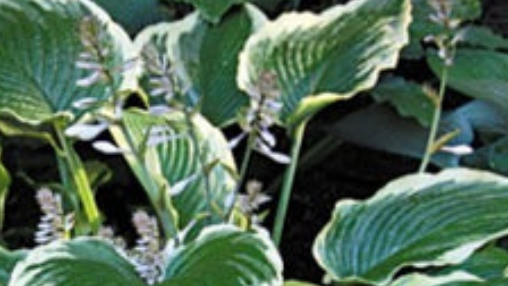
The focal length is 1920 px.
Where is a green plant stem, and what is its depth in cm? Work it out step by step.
Pixel: (289, 182)
Opposite edges: (275, 244), (302, 121)
Size in the image = √((302 − 275)² + (244 − 121)²) = 126 px
Real size ≈ 12.5 cm
Distance = focal length × real size ÷ size in the image = 1920 × 12.5 ÷ 126 = 190.5 cm
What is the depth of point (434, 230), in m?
1.816
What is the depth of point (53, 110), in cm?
194.3
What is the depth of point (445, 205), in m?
1.841
